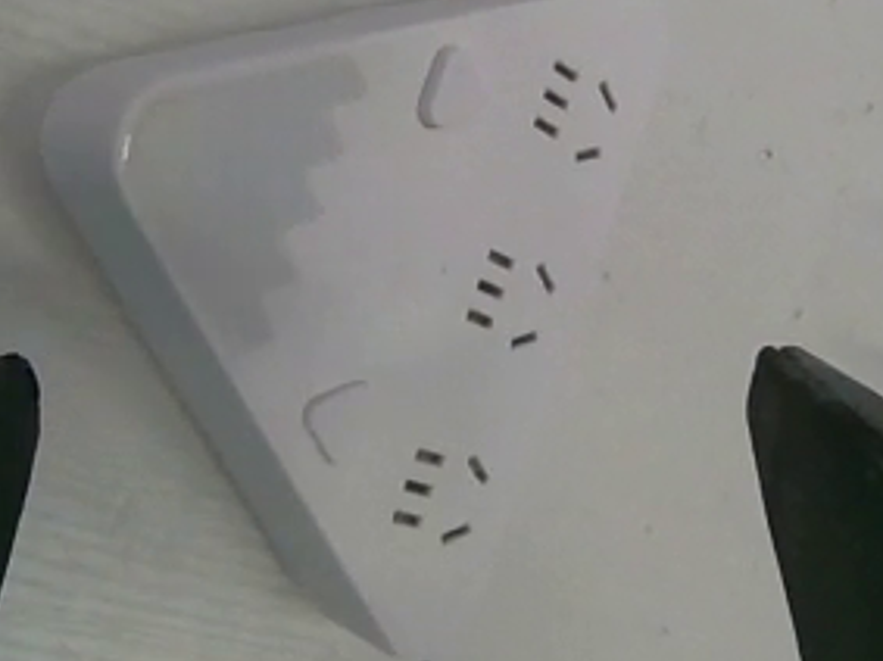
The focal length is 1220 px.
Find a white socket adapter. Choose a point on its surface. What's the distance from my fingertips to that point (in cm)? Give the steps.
Where the fingertips would meet: pixel (395, 367), depth ~ 14.8 cm
White socket adapter: pixel (351, 216), depth ~ 22.3 cm
Forward = object depth - fingertip depth = 22.3 - 14.8 = 7.5 cm
Right of the fingertips ~ -1.2 cm
Down from the fingertips ~ -1.5 cm
Straight-line distance = sqrt(forward**2 + right**2 + down**2) = sqrt(7.5**2 + (-1.2)**2 + (-1.5)**2) = 7.7 cm
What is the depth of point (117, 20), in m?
0.242
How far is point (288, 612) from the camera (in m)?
0.263
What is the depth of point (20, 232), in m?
0.234
